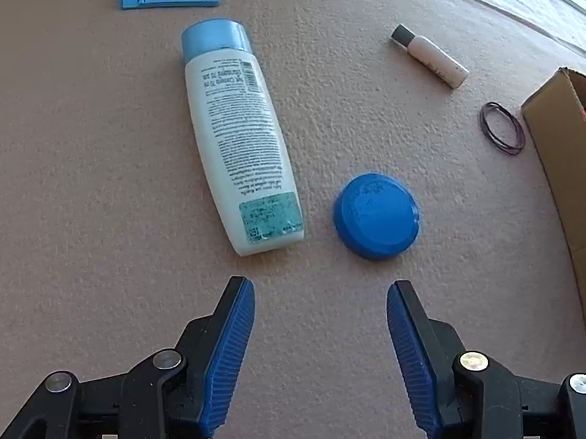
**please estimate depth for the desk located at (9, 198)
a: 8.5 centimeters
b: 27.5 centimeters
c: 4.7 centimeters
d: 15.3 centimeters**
d: 15.3 centimeters

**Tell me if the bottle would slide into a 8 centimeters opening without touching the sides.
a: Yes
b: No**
a: Yes

